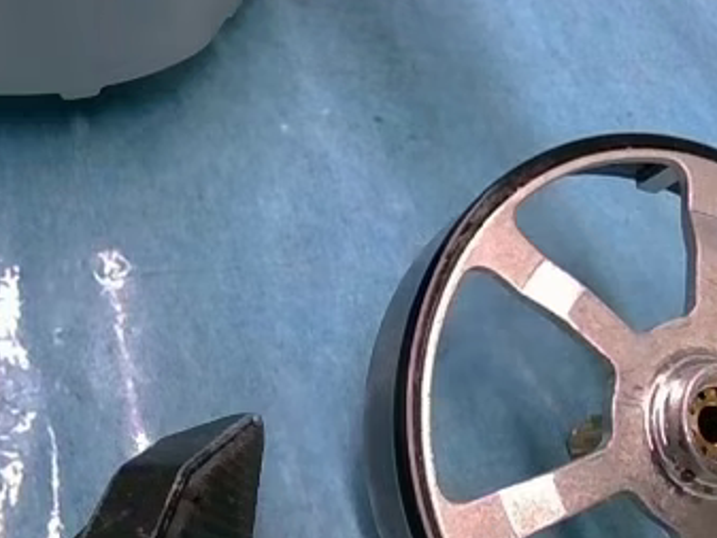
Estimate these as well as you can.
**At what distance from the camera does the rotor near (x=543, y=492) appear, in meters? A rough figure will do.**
I'd say 0.10 m.

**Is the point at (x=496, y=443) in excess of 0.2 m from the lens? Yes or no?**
No

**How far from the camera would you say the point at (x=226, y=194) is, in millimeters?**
Maybe 143 mm.

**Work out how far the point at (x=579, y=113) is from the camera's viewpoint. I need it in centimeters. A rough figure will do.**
Its depth is about 18 cm.

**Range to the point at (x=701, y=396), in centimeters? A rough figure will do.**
Looks like 11 cm.

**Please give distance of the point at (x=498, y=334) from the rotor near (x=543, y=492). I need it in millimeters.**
~41 mm

